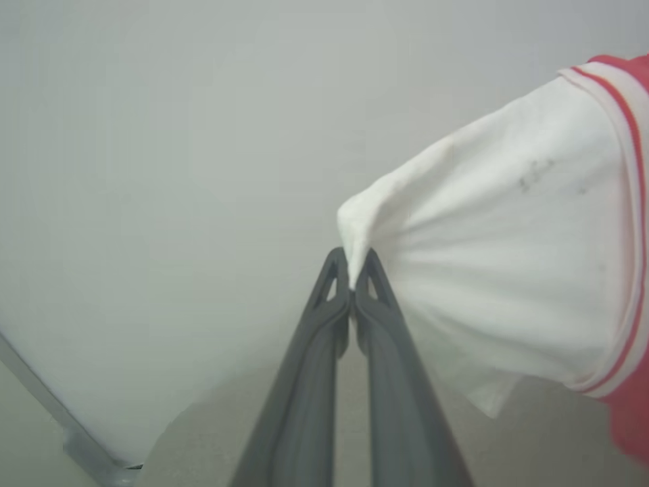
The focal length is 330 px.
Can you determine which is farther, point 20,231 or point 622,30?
point 20,231

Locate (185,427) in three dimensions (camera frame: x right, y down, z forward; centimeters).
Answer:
(-19.7, 26.3, 49.5)

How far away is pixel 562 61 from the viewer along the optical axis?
1.481 ft

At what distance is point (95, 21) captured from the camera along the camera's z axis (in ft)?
1.502

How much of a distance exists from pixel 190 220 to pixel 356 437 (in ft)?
1.358

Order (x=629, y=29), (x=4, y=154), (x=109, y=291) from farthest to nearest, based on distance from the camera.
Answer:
(x=109, y=291) > (x=4, y=154) > (x=629, y=29)

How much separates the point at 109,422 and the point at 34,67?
2.311ft

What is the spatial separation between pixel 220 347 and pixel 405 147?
0.513 m

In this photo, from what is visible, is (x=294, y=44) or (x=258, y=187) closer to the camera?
(x=294, y=44)

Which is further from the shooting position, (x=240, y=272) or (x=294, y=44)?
(x=240, y=272)

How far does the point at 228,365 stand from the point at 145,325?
0.174m

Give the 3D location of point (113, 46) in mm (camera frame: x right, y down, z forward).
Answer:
(-293, -275, 471)

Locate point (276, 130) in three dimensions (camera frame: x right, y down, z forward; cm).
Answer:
(-7.4, -17.3, 51.1)

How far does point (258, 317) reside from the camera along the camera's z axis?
64.8 centimetres

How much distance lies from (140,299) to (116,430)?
368 mm

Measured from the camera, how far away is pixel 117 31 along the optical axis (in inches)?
18.21

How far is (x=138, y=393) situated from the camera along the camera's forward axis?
2.401 feet

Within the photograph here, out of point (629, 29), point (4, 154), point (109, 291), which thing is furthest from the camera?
point (109, 291)

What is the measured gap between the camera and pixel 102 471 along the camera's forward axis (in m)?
0.774

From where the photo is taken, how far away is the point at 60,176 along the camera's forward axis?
0.548 m

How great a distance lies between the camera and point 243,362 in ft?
2.269

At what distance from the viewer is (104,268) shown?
2.010ft

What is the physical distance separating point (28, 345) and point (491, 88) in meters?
0.961
